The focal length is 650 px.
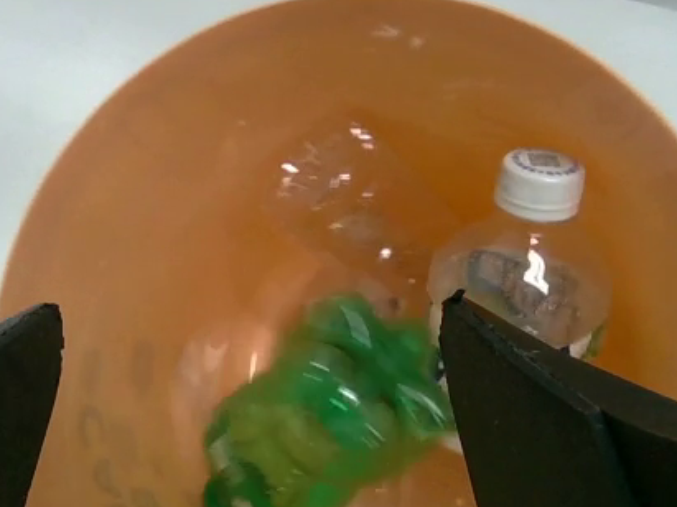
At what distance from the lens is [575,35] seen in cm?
47.9

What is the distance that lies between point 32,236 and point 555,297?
189mm

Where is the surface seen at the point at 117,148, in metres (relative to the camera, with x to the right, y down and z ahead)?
(-0.085, -0.040, 0.243)

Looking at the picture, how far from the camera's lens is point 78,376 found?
0.248m

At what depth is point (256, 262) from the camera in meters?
0.367

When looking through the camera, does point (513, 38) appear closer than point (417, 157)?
Yes

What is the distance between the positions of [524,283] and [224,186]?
0.468ft

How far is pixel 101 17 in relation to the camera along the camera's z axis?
549mm

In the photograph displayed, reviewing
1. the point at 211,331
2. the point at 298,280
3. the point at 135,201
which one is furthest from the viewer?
the point at 298,280

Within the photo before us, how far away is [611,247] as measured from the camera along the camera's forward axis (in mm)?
240

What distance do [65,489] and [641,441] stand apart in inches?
7.93

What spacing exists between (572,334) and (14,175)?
45.5cm

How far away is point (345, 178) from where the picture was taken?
1.028 feet

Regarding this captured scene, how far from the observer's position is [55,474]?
8.53 inches

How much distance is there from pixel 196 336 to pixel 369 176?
12.9 cm

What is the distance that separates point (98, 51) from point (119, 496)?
16.27 inches

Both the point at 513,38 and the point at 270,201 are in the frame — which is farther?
the point at 270,201

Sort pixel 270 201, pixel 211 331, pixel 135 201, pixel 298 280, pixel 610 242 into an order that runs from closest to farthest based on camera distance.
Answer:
1. pixel 610 242
2. pixel 135 201
3. pixel 270 201
4. pixel 211 331
5. pixel 298 280

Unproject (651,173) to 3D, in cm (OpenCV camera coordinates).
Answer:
(9.5, -2.5, 20.8)

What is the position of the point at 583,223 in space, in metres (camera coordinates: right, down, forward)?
(0.090, -0.011, 0.249)

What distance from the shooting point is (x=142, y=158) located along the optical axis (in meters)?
0.256

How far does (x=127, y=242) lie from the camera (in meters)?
0.271

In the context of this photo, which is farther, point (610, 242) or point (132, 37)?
point (132, 37)
